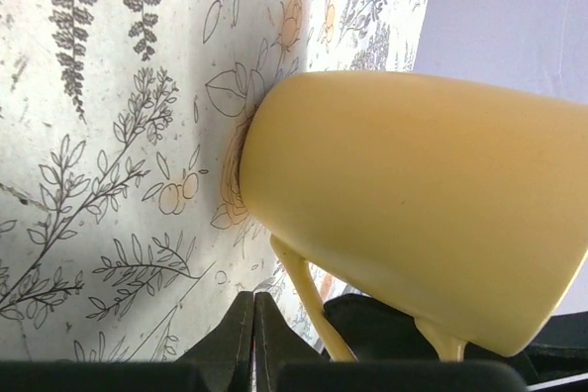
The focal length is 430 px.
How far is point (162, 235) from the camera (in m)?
0.123
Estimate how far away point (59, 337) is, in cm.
9.7
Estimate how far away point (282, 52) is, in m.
0.160
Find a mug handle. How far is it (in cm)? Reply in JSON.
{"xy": [317, 306], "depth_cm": 16.7}
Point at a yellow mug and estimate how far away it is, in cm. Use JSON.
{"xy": [428, 182], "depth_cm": 11.2}
